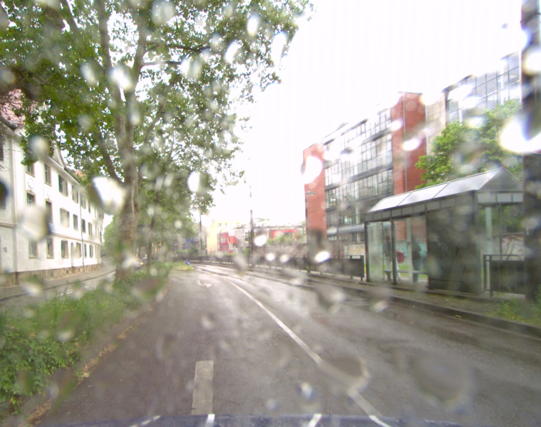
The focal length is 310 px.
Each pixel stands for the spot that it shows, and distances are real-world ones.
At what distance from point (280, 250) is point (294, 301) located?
36925 millimetres

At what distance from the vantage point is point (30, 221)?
19094 millimetres

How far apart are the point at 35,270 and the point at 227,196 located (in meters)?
14.6

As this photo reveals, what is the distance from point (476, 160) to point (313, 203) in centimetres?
2508

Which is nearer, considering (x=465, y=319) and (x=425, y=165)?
(x=465, y=319)

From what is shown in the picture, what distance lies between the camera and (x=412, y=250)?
34.8ft

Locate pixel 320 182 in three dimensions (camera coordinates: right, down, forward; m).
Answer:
(6.77, -4.33, 50.43)

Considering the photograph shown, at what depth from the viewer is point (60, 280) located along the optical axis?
21456 mm

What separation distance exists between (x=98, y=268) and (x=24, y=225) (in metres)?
24.8

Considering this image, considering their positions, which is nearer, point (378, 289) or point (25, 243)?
point (378, 289)

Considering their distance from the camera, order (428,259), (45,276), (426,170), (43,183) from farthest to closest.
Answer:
(426,170) > (43,183) > (45,276) > (428,259)

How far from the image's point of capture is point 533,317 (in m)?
6.56

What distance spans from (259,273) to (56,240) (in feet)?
56.6

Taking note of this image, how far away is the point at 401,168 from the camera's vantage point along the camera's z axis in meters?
37.4

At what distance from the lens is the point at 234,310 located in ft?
28.6

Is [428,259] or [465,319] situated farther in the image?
[428,259]

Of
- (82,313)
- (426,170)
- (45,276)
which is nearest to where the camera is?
(82,313)

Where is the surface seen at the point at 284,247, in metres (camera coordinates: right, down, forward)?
(1.50, 4.89, 45.66)

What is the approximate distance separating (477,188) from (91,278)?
2666cm

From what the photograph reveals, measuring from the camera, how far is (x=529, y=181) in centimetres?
2541

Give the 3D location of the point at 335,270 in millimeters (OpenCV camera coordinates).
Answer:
(2766, 2640, 14743)

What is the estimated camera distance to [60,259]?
24.0 metres

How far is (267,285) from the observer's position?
1523cm
